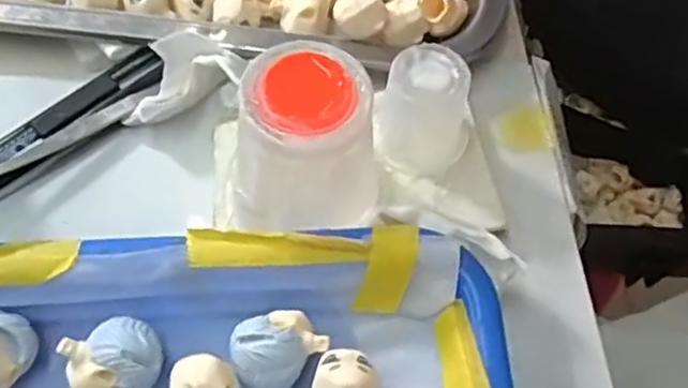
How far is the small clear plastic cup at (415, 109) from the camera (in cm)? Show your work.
Opposite edges: (421, 44), (421, 175)
Real span ≈ 4.9 cm
Apparent span = 175 - 44 = 131 px
Focal length ≈ 710 px
Depth = focal length × real span / apparent span = 710 × 4.9 / 131 = 26.6 cm
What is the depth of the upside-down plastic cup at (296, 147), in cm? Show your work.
Opposite edges: (295, 40), (295, 230)
Real span ≈ 6.2 cm
Apparent span = 230 - 40 = 190 px
Depth = focal length × real span / apparent span = 710 × 6.2 / 190 = 23.2 cm
